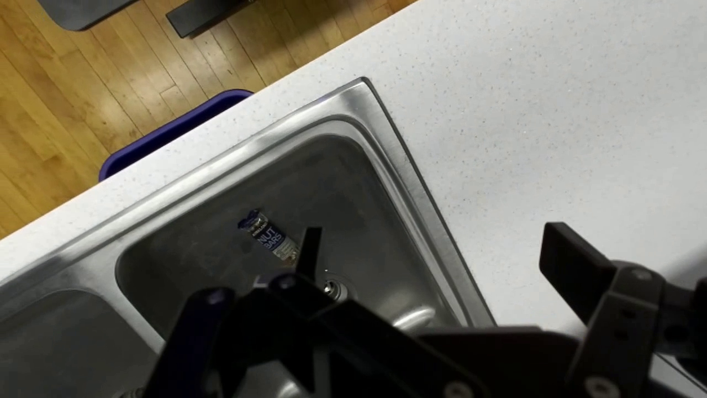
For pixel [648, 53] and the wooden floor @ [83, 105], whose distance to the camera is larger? The wooden floor @ [83, 105].
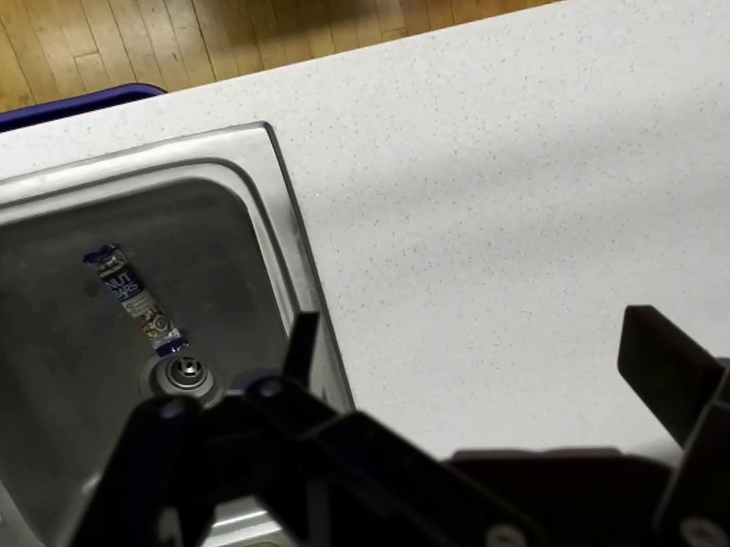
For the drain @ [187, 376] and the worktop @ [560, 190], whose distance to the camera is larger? The drain.
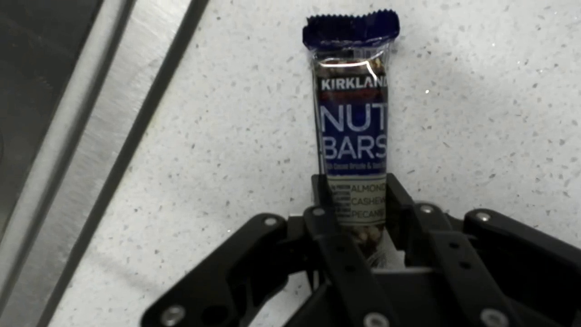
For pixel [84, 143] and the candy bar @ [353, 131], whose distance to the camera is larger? Pixel [84, 143].
